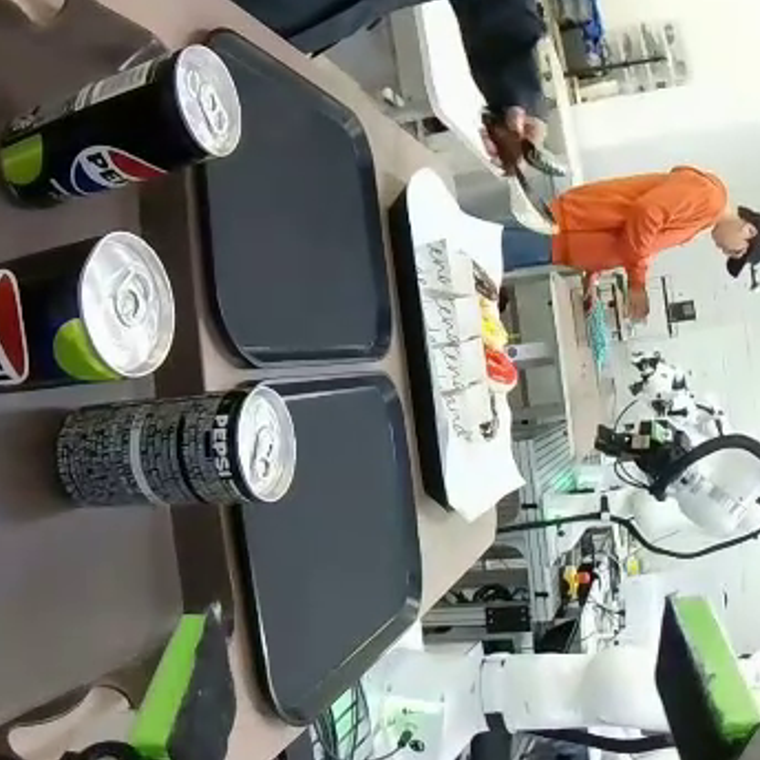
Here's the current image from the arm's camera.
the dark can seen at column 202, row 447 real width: 4.7 cm.
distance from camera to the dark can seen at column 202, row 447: 33.2 cm.
